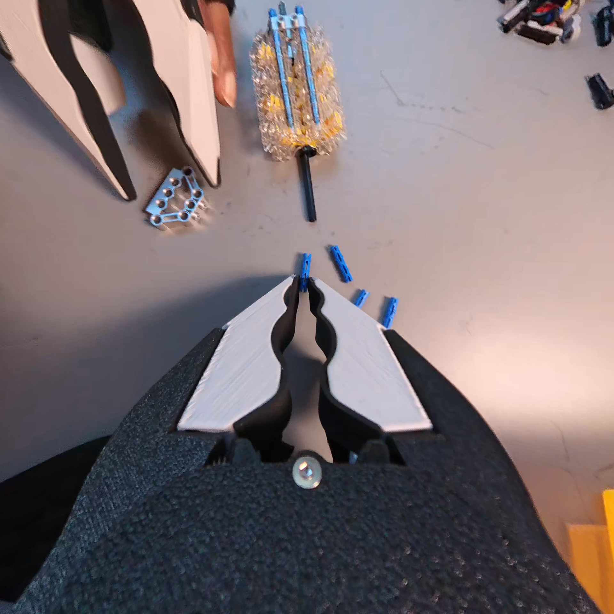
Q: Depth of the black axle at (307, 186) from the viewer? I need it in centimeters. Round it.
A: 16
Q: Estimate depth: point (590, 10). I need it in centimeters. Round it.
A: 18
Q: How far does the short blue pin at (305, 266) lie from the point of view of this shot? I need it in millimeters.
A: 157
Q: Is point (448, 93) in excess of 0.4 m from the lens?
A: no
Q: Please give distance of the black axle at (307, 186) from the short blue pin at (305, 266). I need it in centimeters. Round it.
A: 5
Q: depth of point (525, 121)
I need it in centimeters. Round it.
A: 17
